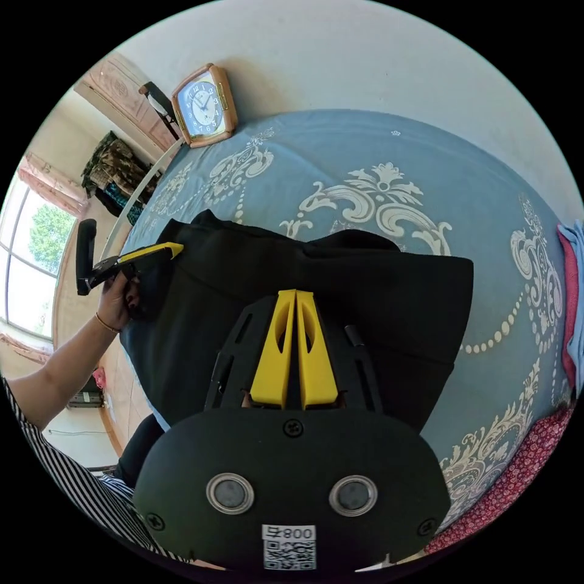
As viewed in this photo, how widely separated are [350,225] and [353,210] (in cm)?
2.6

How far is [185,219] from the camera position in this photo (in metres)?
0.337

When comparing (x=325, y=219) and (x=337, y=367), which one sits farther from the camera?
(x=325, y=219)

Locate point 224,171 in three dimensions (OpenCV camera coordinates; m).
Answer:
(-0.177, -0.311, 0.339)

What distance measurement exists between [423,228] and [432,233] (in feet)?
0.048

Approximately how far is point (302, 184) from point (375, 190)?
0.385 feet

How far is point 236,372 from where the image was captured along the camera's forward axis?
0.066m

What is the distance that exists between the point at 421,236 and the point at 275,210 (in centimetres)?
21.4

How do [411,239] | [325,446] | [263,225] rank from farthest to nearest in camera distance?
[263,225] → [411,239] → [325,446]

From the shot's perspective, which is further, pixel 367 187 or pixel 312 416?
pixel 367 187

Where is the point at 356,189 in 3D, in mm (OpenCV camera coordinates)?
(91, -156, 211)

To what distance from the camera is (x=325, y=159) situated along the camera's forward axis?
0.243 m

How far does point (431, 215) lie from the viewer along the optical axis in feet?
0.555

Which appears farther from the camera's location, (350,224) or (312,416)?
(350,224)

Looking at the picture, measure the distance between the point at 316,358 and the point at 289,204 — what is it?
0.241m

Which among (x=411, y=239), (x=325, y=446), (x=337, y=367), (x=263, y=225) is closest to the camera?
(x=325, y=446)

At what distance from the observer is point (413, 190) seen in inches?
7.20

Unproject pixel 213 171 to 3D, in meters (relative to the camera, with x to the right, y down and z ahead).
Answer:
(-0.224, -0.343, 0.362)

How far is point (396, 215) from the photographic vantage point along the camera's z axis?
0.609 ft

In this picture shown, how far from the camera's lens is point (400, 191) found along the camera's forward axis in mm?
189

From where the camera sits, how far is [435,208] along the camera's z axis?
168 millimetres

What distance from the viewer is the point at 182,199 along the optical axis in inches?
15.02

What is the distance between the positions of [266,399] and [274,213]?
25.6 cm
